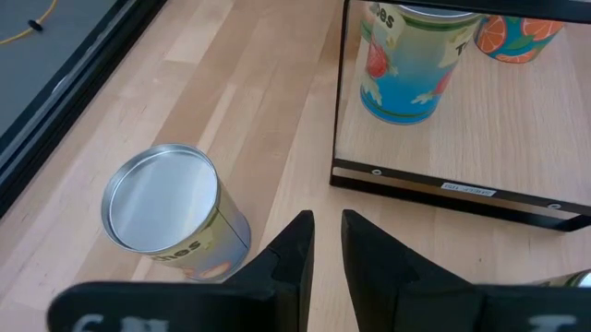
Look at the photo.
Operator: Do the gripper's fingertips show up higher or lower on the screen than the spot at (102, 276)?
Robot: Higher
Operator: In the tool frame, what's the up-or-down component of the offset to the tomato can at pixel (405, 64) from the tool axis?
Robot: Up 54 mm
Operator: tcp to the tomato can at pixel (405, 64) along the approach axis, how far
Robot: 115 mm
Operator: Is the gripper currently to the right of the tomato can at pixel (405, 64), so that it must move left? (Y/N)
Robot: N
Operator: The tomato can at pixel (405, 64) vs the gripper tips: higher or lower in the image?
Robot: Higher
